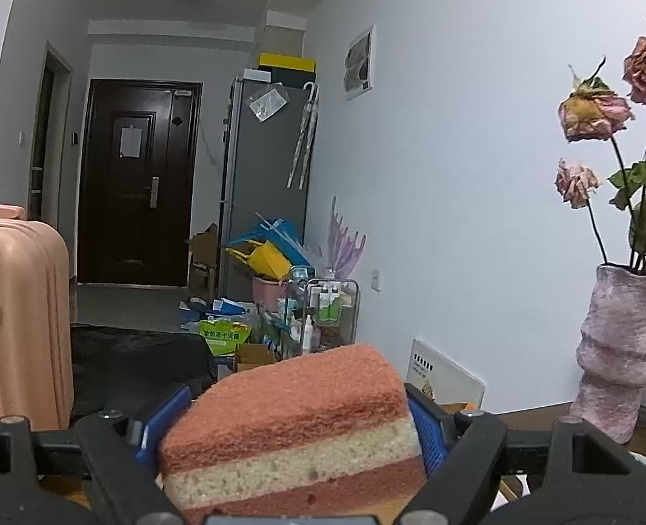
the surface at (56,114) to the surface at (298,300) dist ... 289 cm.
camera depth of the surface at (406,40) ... 170 cm.
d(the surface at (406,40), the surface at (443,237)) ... 87 cm.
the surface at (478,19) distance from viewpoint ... 121 cm.
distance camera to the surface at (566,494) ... 6 cm.
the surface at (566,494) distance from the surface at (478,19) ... 147 cm.
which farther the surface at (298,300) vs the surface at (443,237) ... The surface at (298,300).
